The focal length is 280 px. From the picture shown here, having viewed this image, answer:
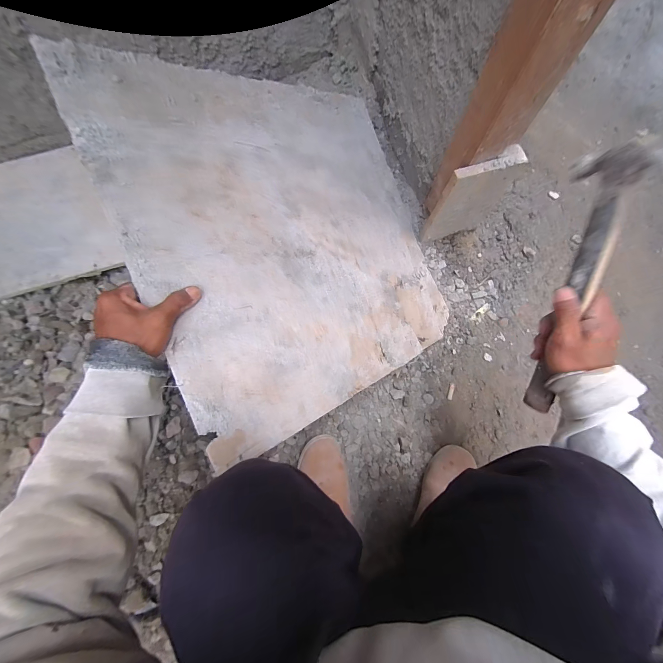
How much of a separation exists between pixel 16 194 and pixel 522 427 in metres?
1.228

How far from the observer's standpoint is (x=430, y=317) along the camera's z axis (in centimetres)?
62.6

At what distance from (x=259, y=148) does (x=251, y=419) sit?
1.424 feet

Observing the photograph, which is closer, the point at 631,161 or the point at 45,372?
the point at 631,161

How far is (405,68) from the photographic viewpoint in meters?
0.545

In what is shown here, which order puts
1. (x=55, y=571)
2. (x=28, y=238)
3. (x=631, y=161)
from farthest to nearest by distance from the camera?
(x=28, y=238)
(x=631, y=161)
(x=55, y=571)

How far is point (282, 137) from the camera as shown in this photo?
50.1 centimetres

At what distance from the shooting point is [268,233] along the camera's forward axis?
448 mm

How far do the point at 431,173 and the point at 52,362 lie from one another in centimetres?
77.3

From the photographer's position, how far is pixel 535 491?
0.227m

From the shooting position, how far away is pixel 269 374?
396 mm

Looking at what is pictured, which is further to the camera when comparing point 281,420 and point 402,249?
point 402,249

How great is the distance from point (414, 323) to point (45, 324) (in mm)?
708

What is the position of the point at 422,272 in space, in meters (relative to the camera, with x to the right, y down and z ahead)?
(0.206, -0.135, 0.639)

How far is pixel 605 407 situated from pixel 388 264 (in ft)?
1.313

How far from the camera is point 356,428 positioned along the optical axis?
24.30 inches

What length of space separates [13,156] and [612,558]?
3.865ft

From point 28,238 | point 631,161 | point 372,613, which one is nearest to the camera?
point 631,161

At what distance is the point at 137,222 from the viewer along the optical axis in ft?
1.152

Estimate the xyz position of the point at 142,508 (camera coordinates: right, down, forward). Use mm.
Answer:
(-300, 280, 447)

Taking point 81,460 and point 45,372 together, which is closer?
point 81,460

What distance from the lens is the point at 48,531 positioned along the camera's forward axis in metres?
0.236

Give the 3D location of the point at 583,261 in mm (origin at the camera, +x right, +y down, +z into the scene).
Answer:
(287, -80, 322)
